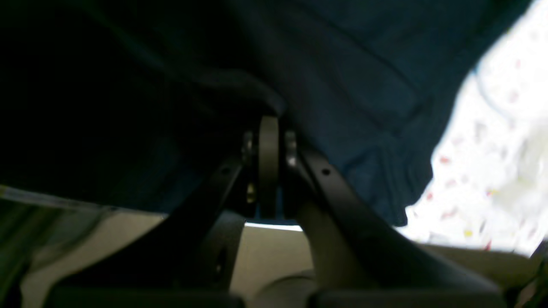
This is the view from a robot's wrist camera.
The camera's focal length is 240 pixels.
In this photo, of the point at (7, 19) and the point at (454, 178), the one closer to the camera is the point at (7, 19).
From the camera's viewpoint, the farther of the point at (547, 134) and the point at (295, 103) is the point at (547, 134).
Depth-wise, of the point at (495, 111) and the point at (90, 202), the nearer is the point at (90, 202).
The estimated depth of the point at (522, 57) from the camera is 6.2 in.
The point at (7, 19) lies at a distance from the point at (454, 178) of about 12.0 in.
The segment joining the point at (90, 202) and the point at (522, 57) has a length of 12.0 in.
